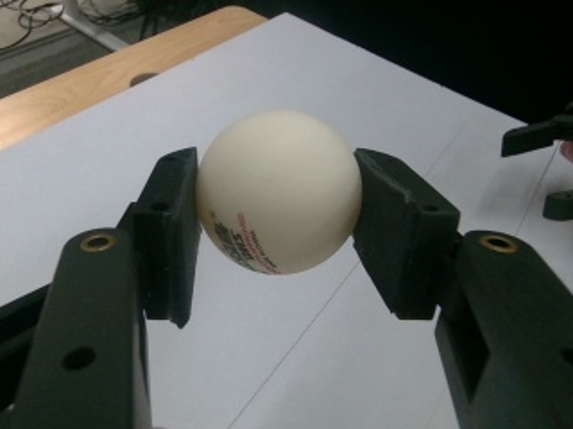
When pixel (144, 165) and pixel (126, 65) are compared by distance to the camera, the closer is pixel (144, 165).
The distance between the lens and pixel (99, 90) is 43.3 centimeters.
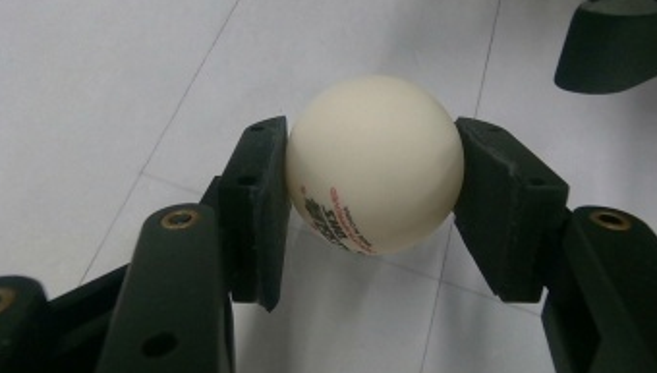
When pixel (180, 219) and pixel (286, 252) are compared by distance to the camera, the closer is pixel (180, 219).
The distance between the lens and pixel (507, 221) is 7.7 centimeters.
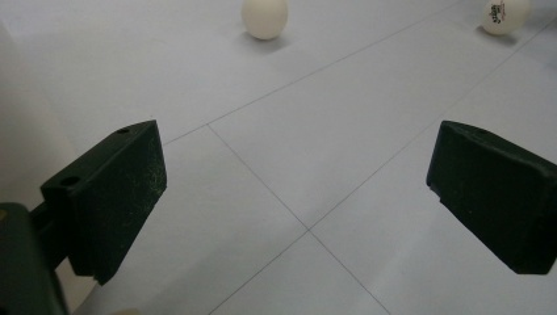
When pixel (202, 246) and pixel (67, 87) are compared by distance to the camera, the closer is pixel (202, 246).
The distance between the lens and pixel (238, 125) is 18.1 centimeters.
